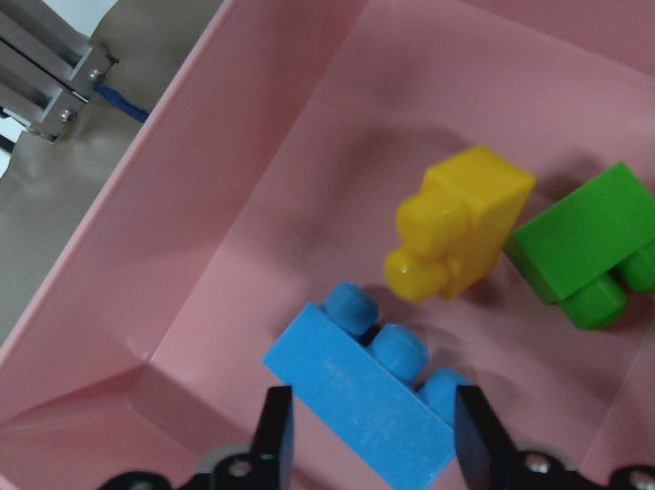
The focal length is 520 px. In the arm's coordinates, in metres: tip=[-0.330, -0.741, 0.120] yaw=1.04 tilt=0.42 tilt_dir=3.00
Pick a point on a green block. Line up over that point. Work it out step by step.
Green block: pixel (603, 230)
Going straight down, the gripper lands at: (398, 394)
Gap right in the image ~ 0.098 m
Gap up in the image ~ 0.070 m
Image right, in the arm's axes = (cos(yaw), sin(yaw)) = (cos(1.04), sin(1.04)) = (0.506, 0.862)
Image up, in the arm's axes = (-sin(yaw), cos(yaw)) = (-0.862, 0.506)
Move = gap right * image right + gap up * image up = 0.098 * (0.506, 0.862) + 0.070 * (-0.862, 0.506) = (-0.011, 0.120) m
Goal = tip + move = (-0.330, -0.741) + (-0.011, 0.120) = (-0.341, -0.621) m
Length of the move = sqrt((-0.011)**2 + 0.120**2) = 0.121 m
Lined up before moving (within 0.02 m)? 0.121 >= 0.02, so no
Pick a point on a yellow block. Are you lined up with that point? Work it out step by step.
Yellow block: pixel (461, 215)
Going straight down, the gripper lands at: (398, 394)
Gap right in the image ~ 0.033 m
Gap up in the image ~ 0.072 m
Image right, in the arm's axes = (cos(yaw), sin(yaw)) = (cos(1.04), sin(1.04)) = (0.506, 0.862)
Image up, in the arm's axes = (-sin(yaw), cos(yaw)) = (-0.862, 0.506)
Move = gap right * image right + gap up * image up = 0.033 * (0.506, 0.862) + 0.072 * (-0.862, 0.506) = (-0.045, 0.065) m
Goal = tip + move = (-0.330, -0.741) + (-0.045, 0.065) = (-0.375, -0.676) m
Length of the move = sqrt((-0.045)**2 + 0.065**2) = 0.079 m
Lined up (within 0.02 m)? 0.079 >= 0.02, so no
